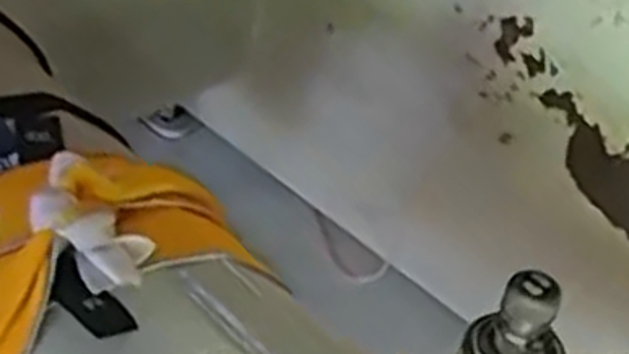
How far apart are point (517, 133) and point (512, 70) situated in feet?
0.078

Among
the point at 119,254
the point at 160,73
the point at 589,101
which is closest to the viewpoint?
the point at 119,254

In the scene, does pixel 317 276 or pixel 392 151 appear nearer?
pixel 392 151

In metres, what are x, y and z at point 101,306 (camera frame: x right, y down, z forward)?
(-0.050, 0.030, 0.251)

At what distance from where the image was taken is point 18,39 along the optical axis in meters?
0.372

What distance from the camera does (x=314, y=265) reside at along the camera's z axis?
20.19 inches

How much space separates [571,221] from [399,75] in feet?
0.293

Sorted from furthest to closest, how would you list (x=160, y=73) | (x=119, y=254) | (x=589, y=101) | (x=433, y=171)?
(x=160, y=73) → (x=433, y=171) → (x=589, y=101) → (x=119, y=254)

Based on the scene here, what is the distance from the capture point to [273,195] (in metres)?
0.524

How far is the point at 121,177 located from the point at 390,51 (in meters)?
0.175

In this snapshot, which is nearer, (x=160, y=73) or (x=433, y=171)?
(x=433, y=171)

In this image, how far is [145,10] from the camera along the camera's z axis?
1.505 ft

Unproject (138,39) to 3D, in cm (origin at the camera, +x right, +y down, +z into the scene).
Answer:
(-7.5, -5.8, 46.3)

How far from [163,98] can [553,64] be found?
185mm

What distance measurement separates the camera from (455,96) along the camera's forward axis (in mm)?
407

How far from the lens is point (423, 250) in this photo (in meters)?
0.452

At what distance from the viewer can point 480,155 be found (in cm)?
41.1

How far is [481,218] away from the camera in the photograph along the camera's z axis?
1.378ft

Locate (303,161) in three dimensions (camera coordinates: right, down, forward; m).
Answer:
(-0.005, -0.007, 0.493)

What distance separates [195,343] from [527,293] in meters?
0.077

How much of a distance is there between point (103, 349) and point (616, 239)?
205 millimetres

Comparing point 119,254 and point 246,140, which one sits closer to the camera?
point 119,254

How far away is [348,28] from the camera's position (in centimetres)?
44.6
